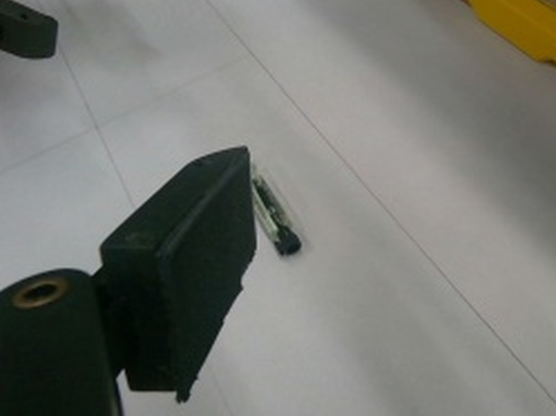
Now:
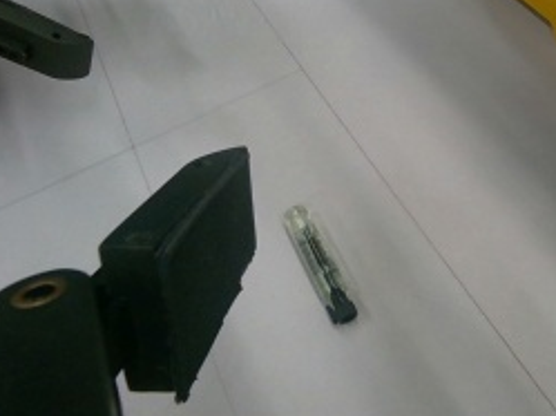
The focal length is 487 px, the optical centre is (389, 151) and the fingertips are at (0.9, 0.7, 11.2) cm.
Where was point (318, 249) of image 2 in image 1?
[265, 195]
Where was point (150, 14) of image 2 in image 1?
[109, 13]
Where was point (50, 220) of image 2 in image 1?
[20, 196]
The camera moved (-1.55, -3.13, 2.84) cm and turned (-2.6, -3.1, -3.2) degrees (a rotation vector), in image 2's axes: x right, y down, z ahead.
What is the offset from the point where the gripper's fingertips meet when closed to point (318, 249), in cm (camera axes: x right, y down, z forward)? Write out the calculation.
In image 1: (265, 195)
Lens distortion: small
Without the rotation = (265, 195) rotated by (2.6, 3.1, 3.2) degrees = (291, 166)
Disparity in y = 166 − 249 = -83 px
Pixels from centre = 166 − 151 = 15 px
Depth = (focal length × move down − pixels from centre × move ahead) / disparity = (487 × (-3.13) − 15 × 2.84) / (-83) = (-1524.31 − 42.6) / (-83) = -1566.91 / (-83) = 18.9 cm
Right of the camera = (x − centre x) × depth / focal length = (318 − 389) × 18.9 / 487 = -2.8 cm
Down from the camera = (y − centre y) × depth / focal length = (249 − 151) × 18.9 / 487 = 3.8 cm
From the fingertips = (right, down, depth) − fingertips = (-2.8, 3.8, 18.9) − (0.9, 0.7, 11.2) = (-3.7, 3.1, 7.7) cm
Between the fingers? no
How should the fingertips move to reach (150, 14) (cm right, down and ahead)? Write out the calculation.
In image 1: (109, 13)
Lens distortion: small
Without the rotation = (109, 13) rotated by (2.6, 3.1, 3.2) degrees = (148, -21)
Disparity in y = -21 − 14 = -35 px
Pixels from centre = -21 − 151 = -172 px
Depth = (focal length × move down − pixels from centre × move ahead) / disparity = (487 × (-3.13) − (-172) × 2.84) / (-35) = (-1524.31 − (-488.48)) / (-35) = -1035.83 / (-35) = 29.6 cm
Right of the camera ≈ -14.7 cm
Down from the camera ≈ -8.4 cm
From the fingertips = (right, down, depth) − fingertips = (-14.7, -8.4, 29.6) − (0.9, 0.7, 11.2) = (-15.6, -9.1, 18.4) cm
Between the fingers? no
